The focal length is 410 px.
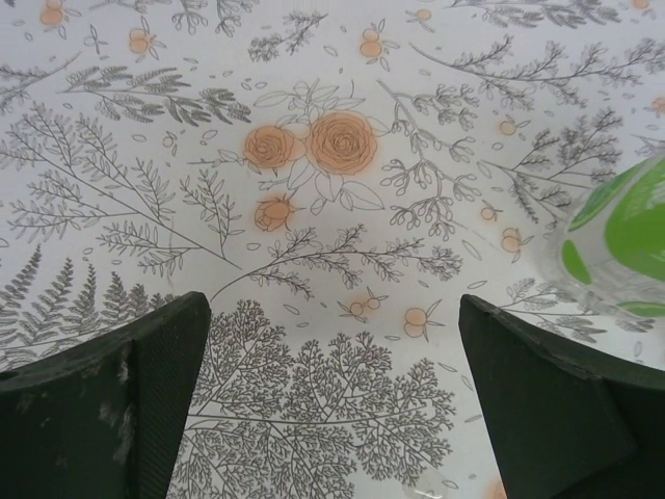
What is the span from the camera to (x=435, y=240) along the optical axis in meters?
0.22

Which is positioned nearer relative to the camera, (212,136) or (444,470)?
(444,470)

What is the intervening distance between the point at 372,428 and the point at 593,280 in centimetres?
12.3

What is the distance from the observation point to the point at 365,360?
20.4cm

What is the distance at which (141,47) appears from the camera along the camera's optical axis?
0.802 feet

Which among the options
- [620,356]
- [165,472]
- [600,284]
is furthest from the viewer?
[620,356]

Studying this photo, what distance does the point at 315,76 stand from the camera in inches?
9.51

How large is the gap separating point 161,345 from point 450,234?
161mm

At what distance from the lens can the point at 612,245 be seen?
160 mm

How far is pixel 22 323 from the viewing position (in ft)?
0.67

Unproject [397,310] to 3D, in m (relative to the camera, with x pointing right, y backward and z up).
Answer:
(0.036, -0.210, -0.031)

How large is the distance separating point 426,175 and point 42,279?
213mm

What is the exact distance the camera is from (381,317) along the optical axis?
0.686 ft

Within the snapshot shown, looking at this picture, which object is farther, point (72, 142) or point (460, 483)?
point (72, 142)

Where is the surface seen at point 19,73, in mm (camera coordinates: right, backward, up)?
(-184, -239, 105)

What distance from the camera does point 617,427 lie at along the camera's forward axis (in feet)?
0.21

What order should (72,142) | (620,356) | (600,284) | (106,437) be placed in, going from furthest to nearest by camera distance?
1. (72,142)
2. (620,356)
3. (600,284)
4. (106,437)

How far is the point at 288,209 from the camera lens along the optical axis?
0.22 m

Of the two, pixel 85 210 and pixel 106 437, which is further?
pixel 85 210

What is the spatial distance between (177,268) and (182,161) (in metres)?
0.06

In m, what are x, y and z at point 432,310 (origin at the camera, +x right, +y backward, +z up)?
(0.054, -0.210, -0.031)

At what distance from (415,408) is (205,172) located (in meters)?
0.17

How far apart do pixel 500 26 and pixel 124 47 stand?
23.2 centimetres
